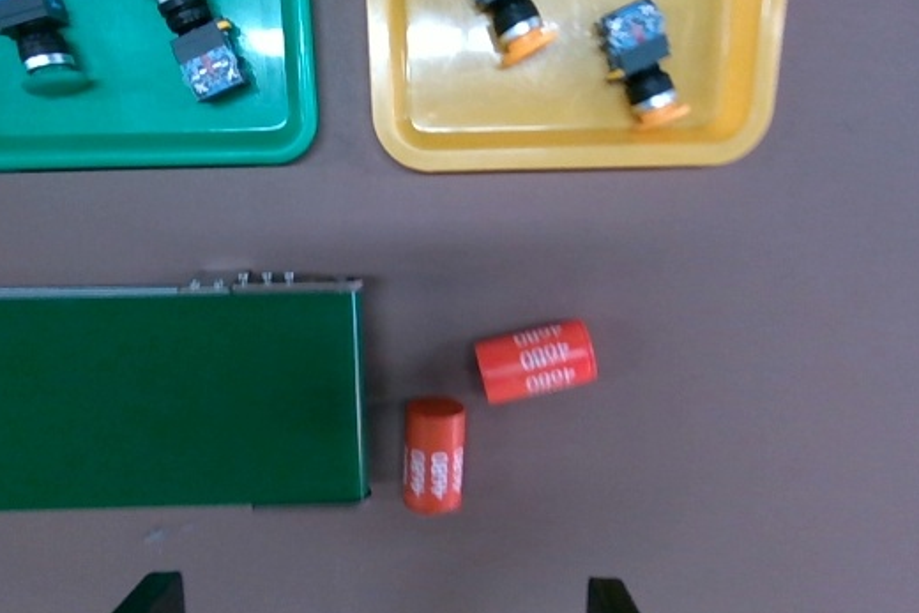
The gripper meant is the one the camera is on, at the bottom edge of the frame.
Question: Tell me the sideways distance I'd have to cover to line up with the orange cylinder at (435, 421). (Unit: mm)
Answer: The lateral move that lines the hand up with the orange cylinder at (435, 421) is 12 mm to the right.

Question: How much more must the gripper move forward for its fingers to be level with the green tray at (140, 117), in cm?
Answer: Counting only the direction the gripper points, the green tray at (140, 117) is ahead of the jaw tips by 32.2 cm.

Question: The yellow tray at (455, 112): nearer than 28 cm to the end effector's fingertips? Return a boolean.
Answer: false

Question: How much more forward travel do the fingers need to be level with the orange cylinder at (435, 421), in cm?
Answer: The remaining forward travel before the fingers are even with the orange cylinder at (435, 421) is 32.8 cm.

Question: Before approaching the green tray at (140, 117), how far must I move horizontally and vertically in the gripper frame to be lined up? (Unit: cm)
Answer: The alignment correction needed for the green tray at (140, 117) in the gripper's frame is 18.8 cm to the left and 17.9 cm up.

